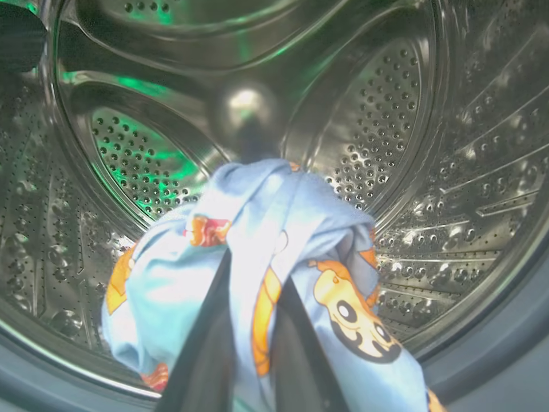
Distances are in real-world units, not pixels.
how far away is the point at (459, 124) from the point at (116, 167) 0.45 m
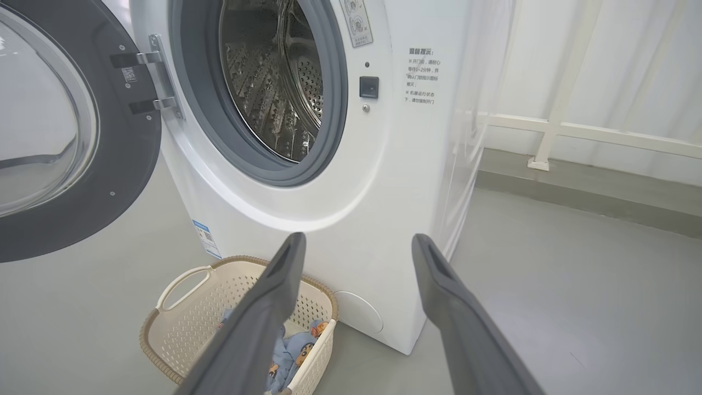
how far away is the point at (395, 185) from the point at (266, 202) 0.28 m
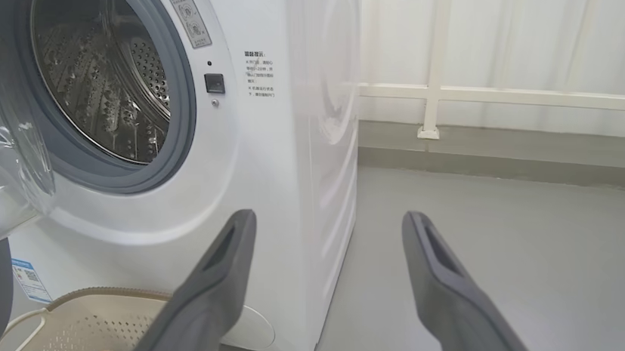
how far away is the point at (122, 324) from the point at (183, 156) 0.33 m
